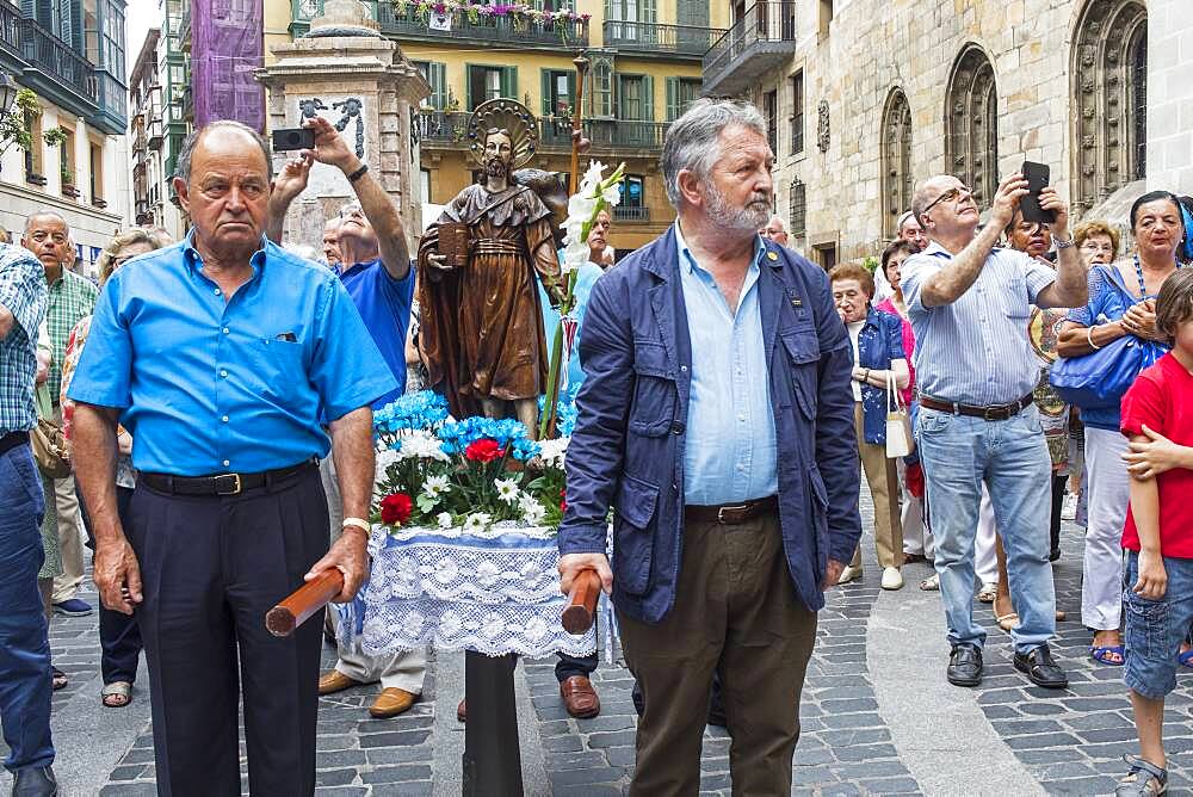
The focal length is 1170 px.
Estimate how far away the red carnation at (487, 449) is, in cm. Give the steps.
Opposite edges: (465, 451), (505, 451)
Real span ≈ 13.7 cm
Span in the image = 505 - 465 = 40 px
Depth = focal length * real span / span in the image = 1170 * 13.7 / 40 = 400.7 cm
